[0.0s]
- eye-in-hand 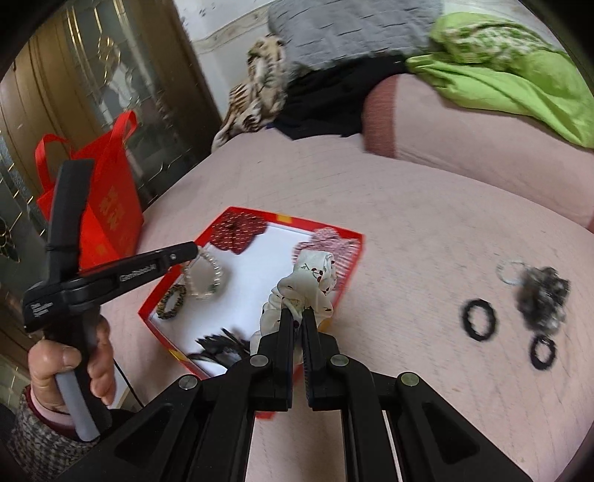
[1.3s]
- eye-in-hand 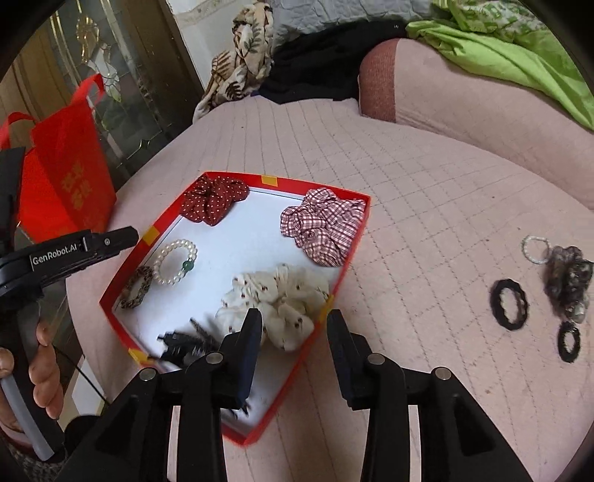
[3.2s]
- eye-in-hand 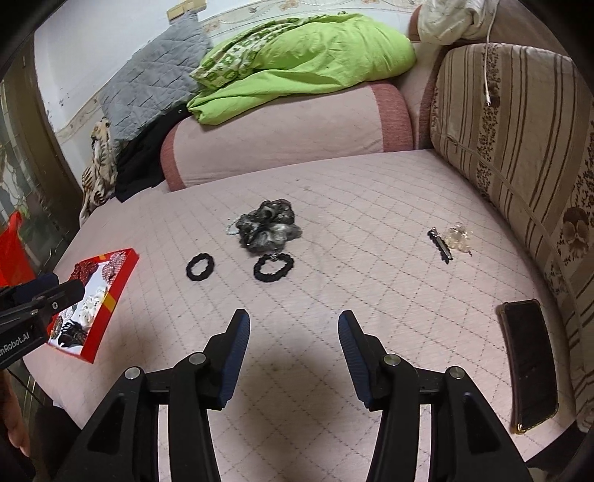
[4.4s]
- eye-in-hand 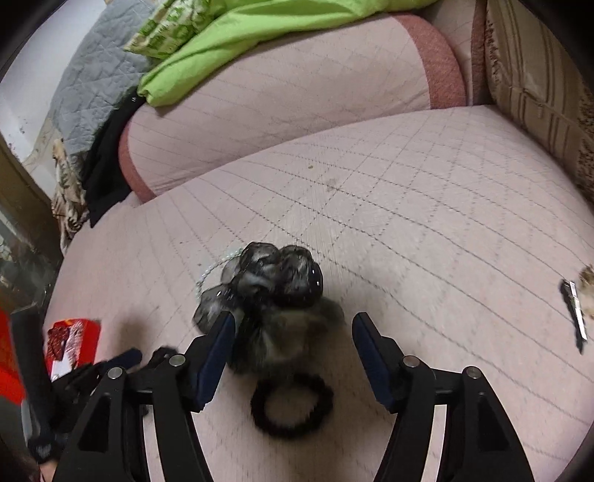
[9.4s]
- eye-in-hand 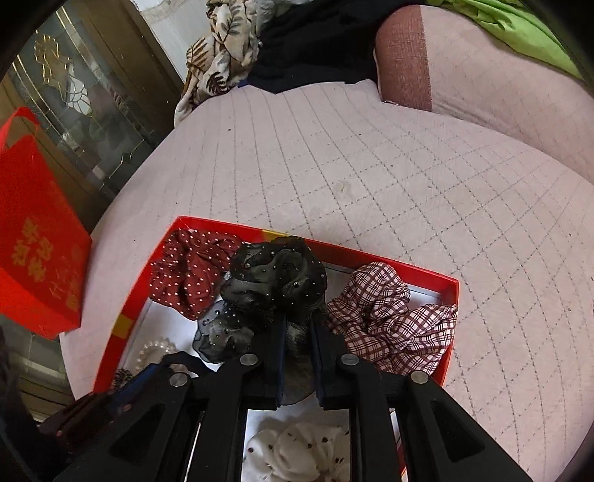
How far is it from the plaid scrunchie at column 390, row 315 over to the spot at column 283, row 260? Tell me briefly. 6.6 centimeters or so.
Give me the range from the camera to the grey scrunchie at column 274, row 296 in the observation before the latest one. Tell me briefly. The depth is 14.2 centimeters.
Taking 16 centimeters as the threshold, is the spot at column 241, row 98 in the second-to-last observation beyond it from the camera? Yes.
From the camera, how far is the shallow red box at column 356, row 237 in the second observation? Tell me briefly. Somewhere near 21.1 centimeters.
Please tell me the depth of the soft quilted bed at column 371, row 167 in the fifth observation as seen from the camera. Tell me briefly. It's roughly 22.5 centimeters from the lens.
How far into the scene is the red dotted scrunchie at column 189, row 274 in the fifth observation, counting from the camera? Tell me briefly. It's 17.1 centimeters away.
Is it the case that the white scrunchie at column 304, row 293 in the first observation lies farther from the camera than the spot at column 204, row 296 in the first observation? No.
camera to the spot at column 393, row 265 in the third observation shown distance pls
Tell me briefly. I'd say 28.0 centimeters.
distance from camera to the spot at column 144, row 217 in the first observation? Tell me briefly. Looks like 59.0 centimeters.
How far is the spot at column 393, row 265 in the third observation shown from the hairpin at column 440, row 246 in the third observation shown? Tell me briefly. They're about 8.3 centimeters apart.
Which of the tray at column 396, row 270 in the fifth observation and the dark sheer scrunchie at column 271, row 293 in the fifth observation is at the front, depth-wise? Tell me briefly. the dark sheer scrunchie
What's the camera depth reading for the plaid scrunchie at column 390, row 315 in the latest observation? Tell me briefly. Depth: 11.4 centimeters.
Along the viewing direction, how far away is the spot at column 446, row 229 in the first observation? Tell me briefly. It's about 30.6 centimeters away.
